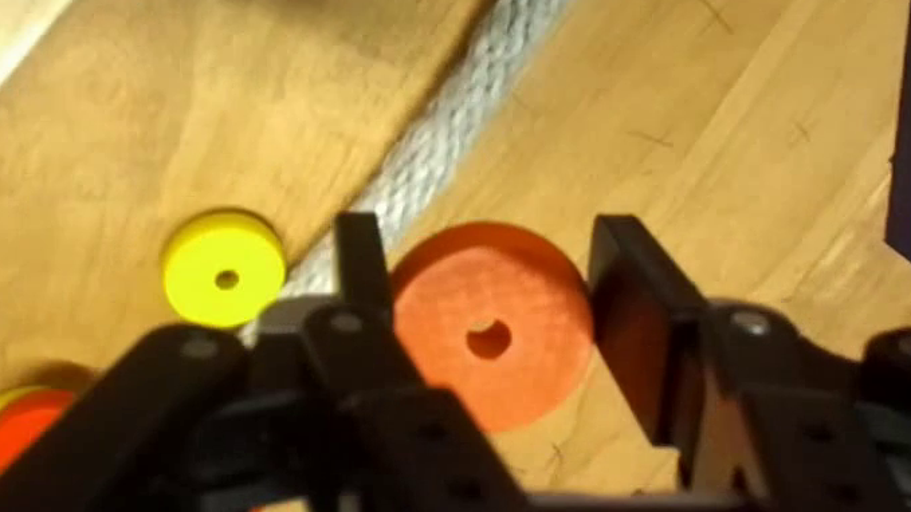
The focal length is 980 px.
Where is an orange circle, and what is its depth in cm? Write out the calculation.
Pixel: (483, 284)
Opposite edges: (421, 242), (571, 392)
Apparent span = sqrt((571 - 421)**2 + (392 - 242)**2) = 212 px
Real span ~ 3.6 cm
Depth = focal length * real span / apparent span = 980 * 3.6 / 212 = 16.6 cm
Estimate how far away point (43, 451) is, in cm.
10.0
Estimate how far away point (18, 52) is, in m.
0.26
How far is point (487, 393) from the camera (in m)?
0.17
